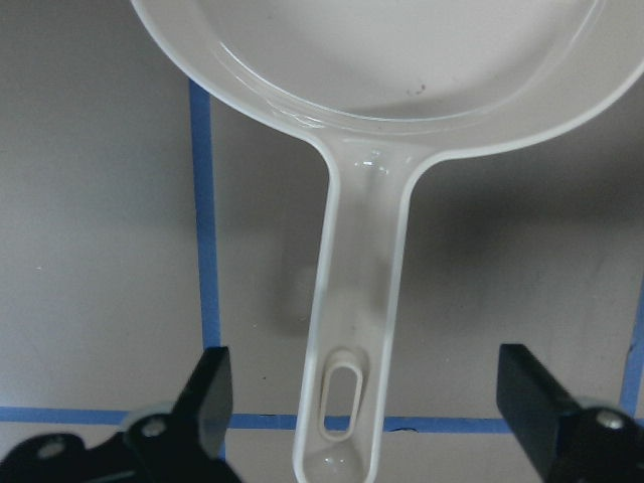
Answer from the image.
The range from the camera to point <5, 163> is 23.7 cm.
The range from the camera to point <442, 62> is 22.1 cm.
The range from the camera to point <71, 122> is 23.2 cm.
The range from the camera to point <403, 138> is 20.3 cm.
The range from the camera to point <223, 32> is 21.7 cm.
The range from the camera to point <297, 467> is 17.6 cm.
